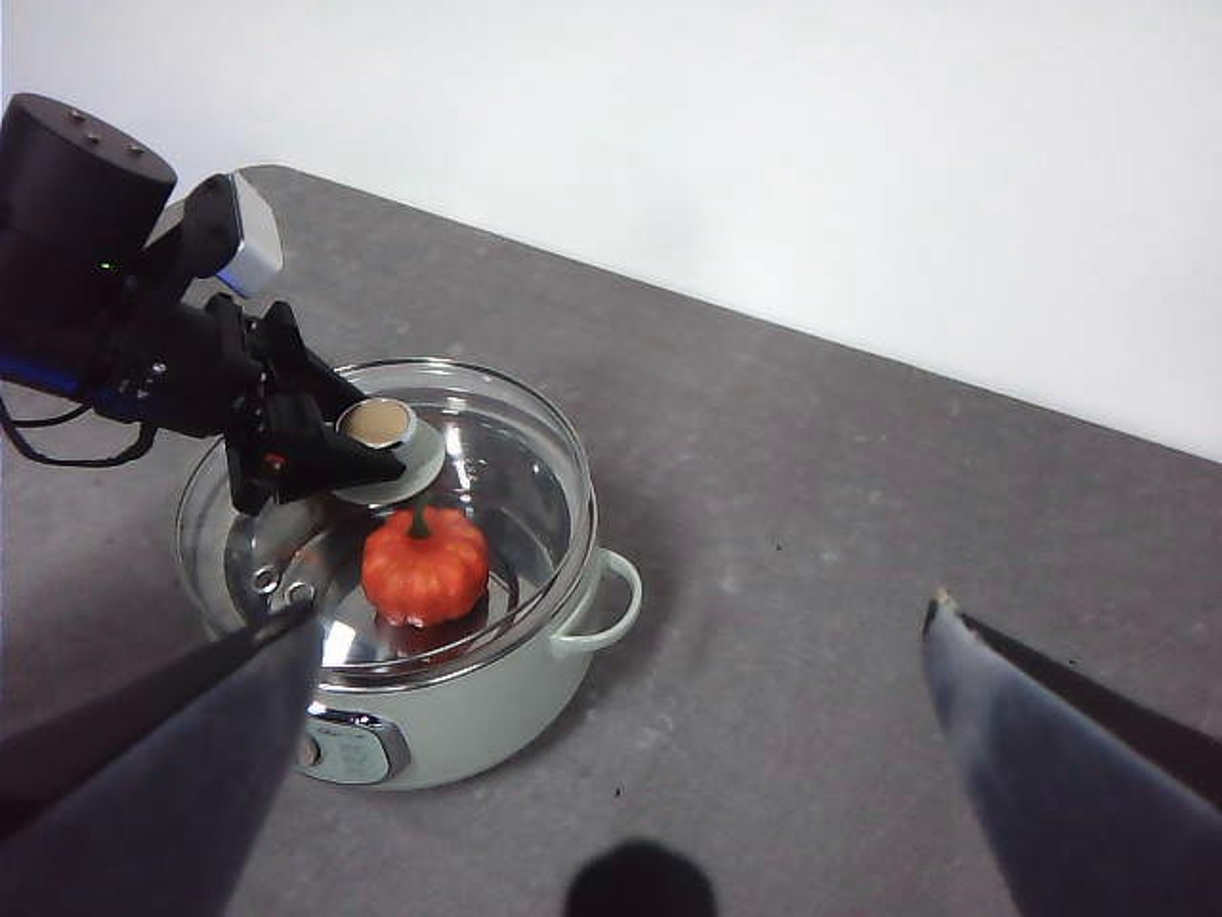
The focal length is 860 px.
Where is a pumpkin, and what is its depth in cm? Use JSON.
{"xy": [424, 564], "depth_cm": 53.8}
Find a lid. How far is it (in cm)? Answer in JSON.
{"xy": [506, 461], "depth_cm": 59.4}
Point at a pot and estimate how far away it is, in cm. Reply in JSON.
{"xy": [478, 717], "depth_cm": 48.1}
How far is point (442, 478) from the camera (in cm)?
59.4
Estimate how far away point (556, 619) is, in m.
0.48
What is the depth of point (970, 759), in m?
0.12
